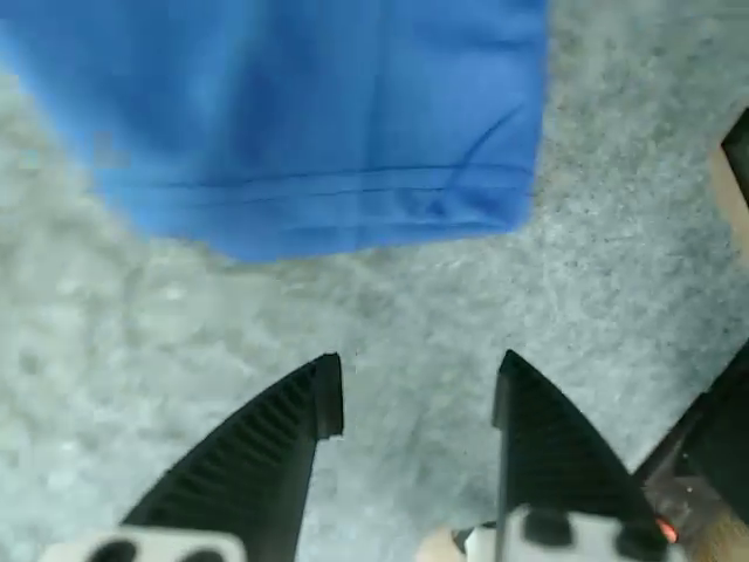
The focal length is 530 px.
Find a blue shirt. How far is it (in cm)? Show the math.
Pixel: (316, 104)
Endpoints: (60, 130), (541, 130)
Apparent span = 541 − 60 = 481 px
Real span ≈ 15.5 cm
Distance from the camera = focal length × real span / apparent span = 530 × 15.5 / 481 = 17.1 cm
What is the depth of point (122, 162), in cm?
17.5
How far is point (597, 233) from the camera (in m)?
0.178
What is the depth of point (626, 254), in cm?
18.0
